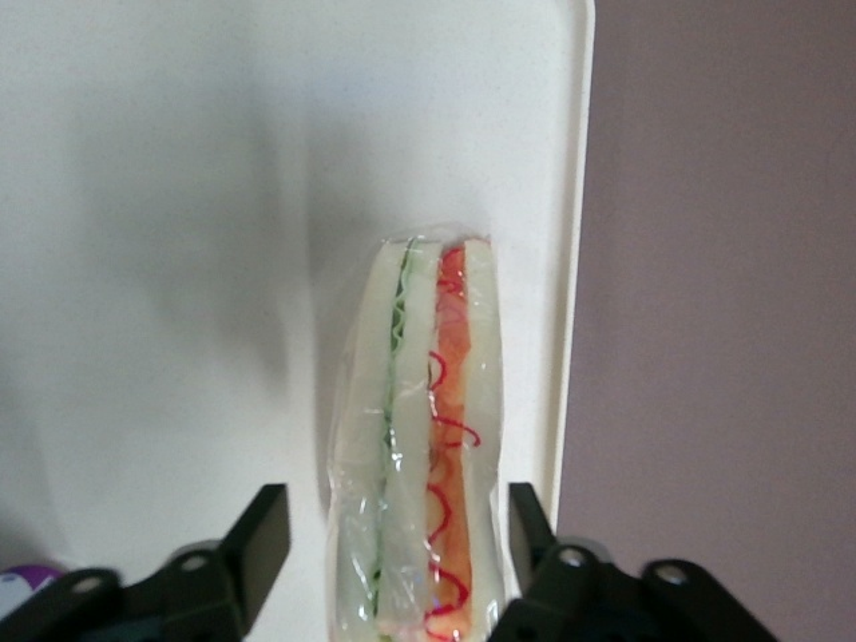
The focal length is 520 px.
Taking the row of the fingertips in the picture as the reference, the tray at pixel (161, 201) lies above it.
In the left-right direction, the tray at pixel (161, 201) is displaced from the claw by 4.0 inches left.
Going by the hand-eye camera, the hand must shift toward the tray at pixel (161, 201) up.
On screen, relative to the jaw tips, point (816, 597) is lower.
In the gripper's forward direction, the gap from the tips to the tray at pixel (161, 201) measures 2.6 inches.
